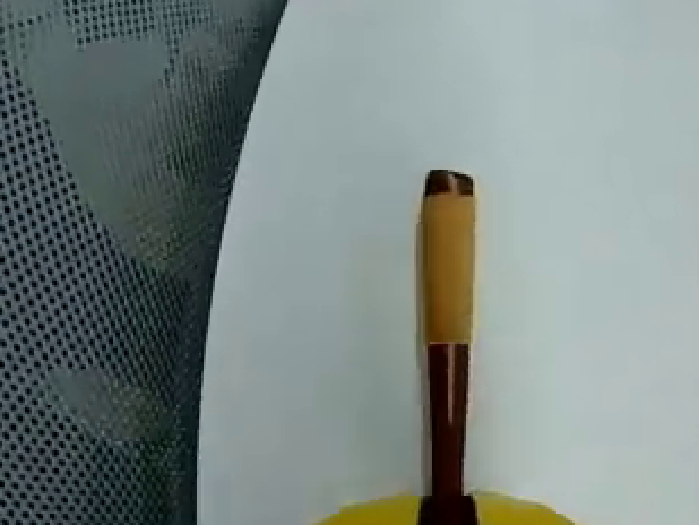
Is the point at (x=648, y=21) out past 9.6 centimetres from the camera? Yes
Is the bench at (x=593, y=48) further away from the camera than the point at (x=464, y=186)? Yes
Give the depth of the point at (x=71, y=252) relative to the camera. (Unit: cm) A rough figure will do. 14 centimetres
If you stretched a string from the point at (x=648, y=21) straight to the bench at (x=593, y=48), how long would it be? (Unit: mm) 47 millimetres
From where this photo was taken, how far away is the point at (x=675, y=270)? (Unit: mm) 136 millimetres
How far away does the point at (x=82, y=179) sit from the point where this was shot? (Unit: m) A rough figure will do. 0.15 metres
